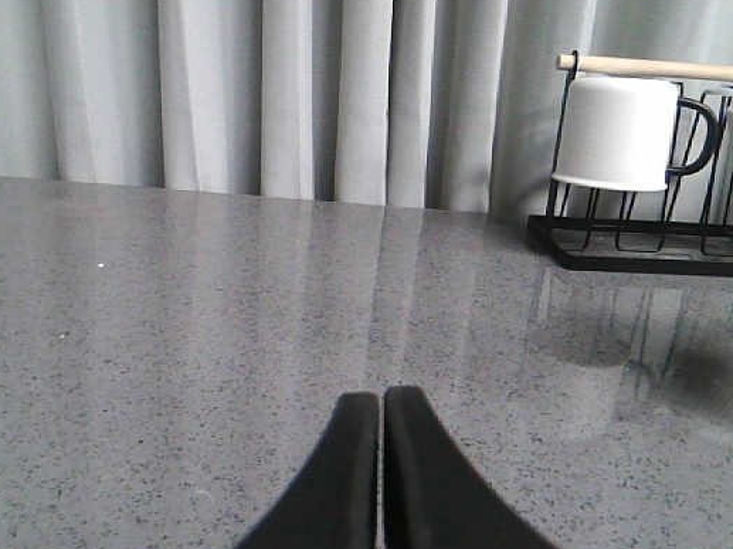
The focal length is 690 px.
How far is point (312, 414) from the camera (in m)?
0.357
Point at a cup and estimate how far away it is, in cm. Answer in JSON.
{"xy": [617, 118], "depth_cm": 56.6}
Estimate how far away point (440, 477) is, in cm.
8.5
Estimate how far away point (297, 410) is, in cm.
36.0
